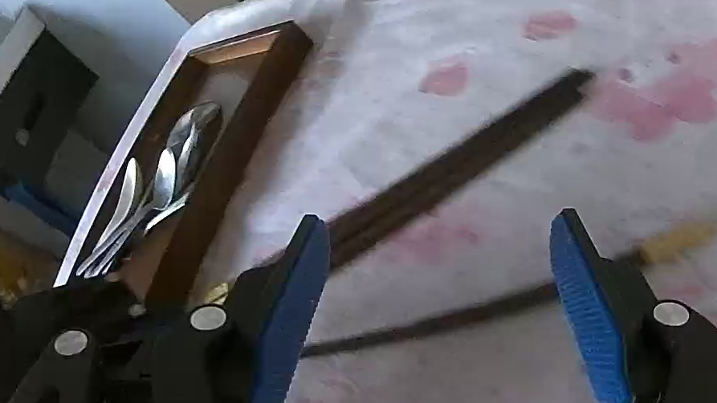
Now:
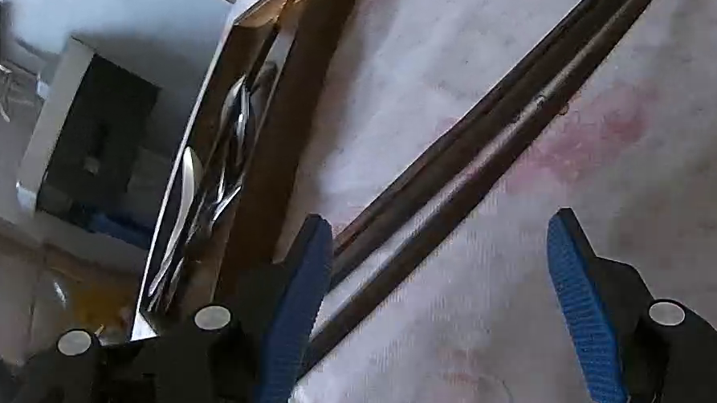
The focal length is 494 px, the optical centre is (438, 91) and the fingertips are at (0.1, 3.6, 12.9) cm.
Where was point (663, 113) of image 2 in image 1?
[497, 233]
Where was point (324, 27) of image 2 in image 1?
[270, 92]
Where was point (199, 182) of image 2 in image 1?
[139, 191]
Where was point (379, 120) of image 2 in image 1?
[303, 183]
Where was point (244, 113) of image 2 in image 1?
[189, 144]
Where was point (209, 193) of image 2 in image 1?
[147, 204]
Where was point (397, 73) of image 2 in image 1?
[322, 149]
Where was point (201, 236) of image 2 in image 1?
[135, 238]
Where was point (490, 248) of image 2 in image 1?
[365, 299]
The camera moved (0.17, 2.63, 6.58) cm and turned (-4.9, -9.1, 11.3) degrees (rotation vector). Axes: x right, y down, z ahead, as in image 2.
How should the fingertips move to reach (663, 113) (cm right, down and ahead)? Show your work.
In image 1: (497, 233)
Lens distortion: too large to triangulate
Depth ~ 12.6 cm
Right of the camera ~ 6.2 cm
Down from the camera ~ 0.6 cm
From the fingertips = (right, down, depth) - fingertips = (6.2, 0.6, 12.6) - (0.1, 3.6, 12.9) = (6.1, -3.0, -0.3) cm
Would the fingertips close on that exact spot? no
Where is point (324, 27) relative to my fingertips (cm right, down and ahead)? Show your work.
In image 1: (270, 92)
Lens distortion: small
Without the rotation = (270, 92) rotated by (4.9, 9.1, -11.3) degrees = (352, 75)
Disparity in y = 75 - 27 = 48 px
Pixels from centre = 75 - 91 = -16 px
Depth = (focal length * move down - pixels from centre * move ahead) / disparity = (494 * 2.63 - (-16) * 6.58) / 48 = (1299.22 - (-105.28)) / 48 = 1404.5 / 48 = 29.3 cm
Right of the camera ~ -6.9 cm
Down from the camera ~ -3.9 cm
From the fingertips = (right, down, depth) - fingertips = (-6.9, -3.9, 29.3) - (0.1, 3.6, 12.9) = (-7.0, -7.5, 16.4) cm
Would the fingertips close on that exact spot? no
